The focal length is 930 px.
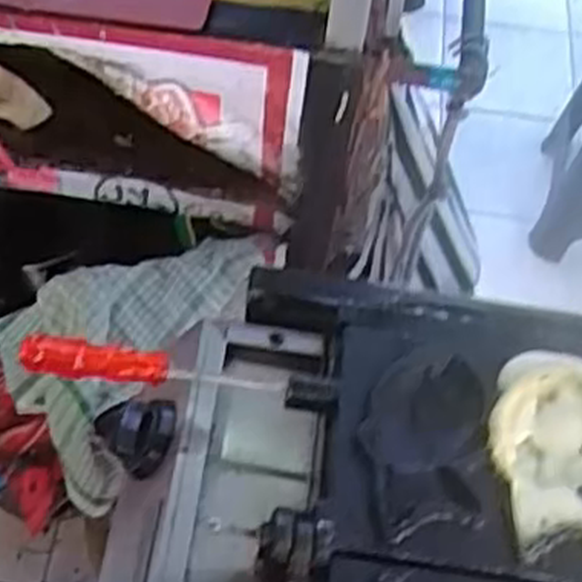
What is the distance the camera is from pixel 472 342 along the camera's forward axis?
609mm

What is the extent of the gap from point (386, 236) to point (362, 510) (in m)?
0.77

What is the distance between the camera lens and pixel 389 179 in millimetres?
1181

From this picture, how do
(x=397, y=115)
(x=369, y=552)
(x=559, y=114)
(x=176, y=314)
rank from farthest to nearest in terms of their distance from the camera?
1. (x=559, y=114)
2. (x=397, y=115)
3. (x=176, y=314)
4. (x=369, y=552)

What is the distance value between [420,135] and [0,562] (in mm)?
864

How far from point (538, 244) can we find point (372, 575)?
1.37 metres

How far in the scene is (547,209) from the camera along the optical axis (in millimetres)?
1835

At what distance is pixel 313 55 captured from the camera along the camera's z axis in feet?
2.45

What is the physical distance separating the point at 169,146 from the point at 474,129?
3.725ft

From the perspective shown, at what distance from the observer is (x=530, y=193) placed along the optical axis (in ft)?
6.07

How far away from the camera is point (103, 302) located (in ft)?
2.71

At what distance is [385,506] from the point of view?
20.98 inches

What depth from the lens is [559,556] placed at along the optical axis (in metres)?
0.53

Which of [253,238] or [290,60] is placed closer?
[290,60]

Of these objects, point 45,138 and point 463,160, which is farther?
point 463,160

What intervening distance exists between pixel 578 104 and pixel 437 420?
1488 millimetres

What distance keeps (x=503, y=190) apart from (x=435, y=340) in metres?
1.30

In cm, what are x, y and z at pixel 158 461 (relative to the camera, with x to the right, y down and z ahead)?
(-9.0, 11.6, 61.9)

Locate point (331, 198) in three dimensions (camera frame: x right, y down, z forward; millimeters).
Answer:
(36, -83, 859)

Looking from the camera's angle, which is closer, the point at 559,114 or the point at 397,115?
the point at 397,115

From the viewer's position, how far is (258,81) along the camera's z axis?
2.487ft

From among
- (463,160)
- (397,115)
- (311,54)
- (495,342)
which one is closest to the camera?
(495,342)

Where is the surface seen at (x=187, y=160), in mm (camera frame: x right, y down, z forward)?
(-101, -126, 917)
